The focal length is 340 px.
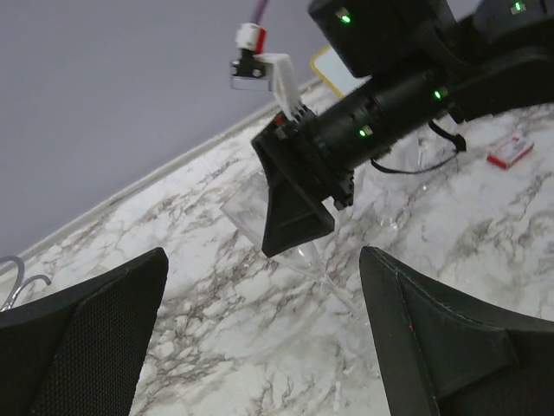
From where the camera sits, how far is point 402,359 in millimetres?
101

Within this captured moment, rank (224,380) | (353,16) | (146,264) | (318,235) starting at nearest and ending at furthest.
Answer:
(146,264), (353,16), (318,235), (224,380)

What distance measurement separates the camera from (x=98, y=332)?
0.091 meters

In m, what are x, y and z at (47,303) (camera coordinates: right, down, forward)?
(-0.059, 0.023, 0.085)

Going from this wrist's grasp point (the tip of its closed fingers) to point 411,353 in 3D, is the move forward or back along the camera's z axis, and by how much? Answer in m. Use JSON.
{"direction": "back", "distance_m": 0.055}

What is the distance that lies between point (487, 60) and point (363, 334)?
36.0 centimetres

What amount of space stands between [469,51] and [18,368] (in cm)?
26.8

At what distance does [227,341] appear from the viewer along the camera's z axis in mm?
488

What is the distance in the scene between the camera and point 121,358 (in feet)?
0.342

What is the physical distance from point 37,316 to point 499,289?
52.8cm

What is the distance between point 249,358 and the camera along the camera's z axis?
0.467 metres

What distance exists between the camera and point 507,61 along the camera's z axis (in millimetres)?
197

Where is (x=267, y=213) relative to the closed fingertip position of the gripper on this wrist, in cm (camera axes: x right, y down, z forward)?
(-0.5, -1.8, 15.3)

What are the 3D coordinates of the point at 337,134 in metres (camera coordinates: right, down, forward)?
(0.045, -0.062, 0.270)

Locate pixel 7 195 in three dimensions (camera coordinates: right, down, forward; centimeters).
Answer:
(-49.6, -3.1, 61.0)

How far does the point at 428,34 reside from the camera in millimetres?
209

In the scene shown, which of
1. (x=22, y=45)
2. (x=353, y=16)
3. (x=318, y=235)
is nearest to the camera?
(x=353, y=16)

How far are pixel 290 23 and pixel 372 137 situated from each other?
58.5 cm

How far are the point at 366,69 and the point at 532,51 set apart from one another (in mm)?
95

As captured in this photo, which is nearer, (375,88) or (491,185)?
(375,88)

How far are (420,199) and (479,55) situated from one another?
384 mm

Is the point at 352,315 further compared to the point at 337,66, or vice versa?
the point at 337,66

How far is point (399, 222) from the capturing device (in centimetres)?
55.1

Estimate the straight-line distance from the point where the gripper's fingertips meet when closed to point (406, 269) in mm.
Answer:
61

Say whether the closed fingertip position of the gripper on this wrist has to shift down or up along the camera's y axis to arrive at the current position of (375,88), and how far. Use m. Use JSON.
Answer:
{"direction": "up", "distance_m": 0.112}

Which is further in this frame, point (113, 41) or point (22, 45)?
point (113, 41)

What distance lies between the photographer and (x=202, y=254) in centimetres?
58.7
